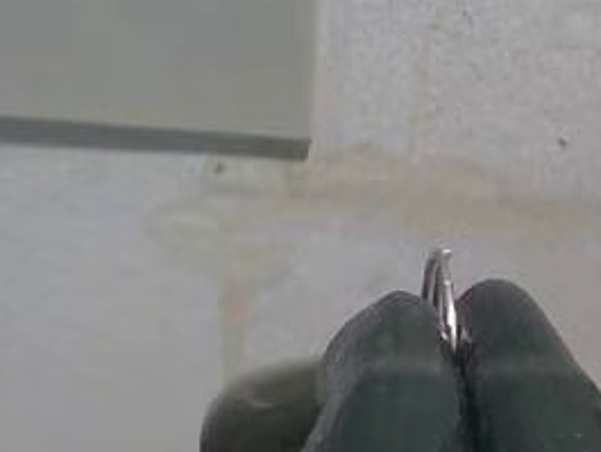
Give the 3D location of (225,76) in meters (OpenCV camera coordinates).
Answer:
(-0.029, -0.059, 0.371)

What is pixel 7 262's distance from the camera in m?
0.415

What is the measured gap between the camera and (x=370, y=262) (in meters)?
0.398

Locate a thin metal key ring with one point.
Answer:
(436, 282)

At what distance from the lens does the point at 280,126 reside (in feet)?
1.241

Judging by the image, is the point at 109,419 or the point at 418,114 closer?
the point at 418,114

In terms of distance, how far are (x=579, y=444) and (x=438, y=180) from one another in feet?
1.052

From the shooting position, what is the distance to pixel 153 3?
361 millimetres

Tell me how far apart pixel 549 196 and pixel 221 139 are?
139 mm

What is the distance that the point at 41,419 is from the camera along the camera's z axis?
443mm

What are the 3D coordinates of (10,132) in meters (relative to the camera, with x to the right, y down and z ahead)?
(-0.119, -0.038, 0.389)

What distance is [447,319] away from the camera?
0.091m

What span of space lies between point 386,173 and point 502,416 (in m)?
0.315

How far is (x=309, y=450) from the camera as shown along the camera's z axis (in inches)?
2.76

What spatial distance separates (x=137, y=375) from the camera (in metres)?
0.430

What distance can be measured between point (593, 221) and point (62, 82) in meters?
0.226
